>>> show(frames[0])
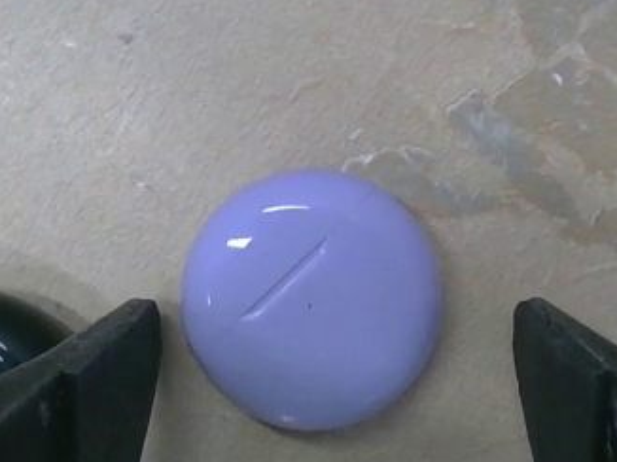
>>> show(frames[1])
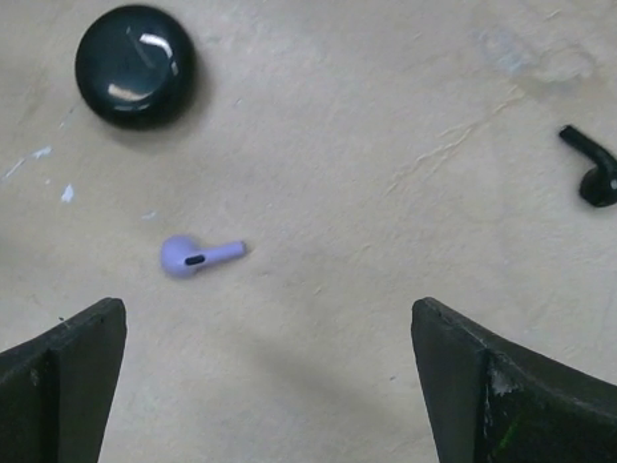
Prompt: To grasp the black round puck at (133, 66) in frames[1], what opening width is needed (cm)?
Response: roughly 4.7 centimeters

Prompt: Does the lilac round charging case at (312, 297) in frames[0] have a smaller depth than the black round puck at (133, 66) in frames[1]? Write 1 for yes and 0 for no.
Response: 1

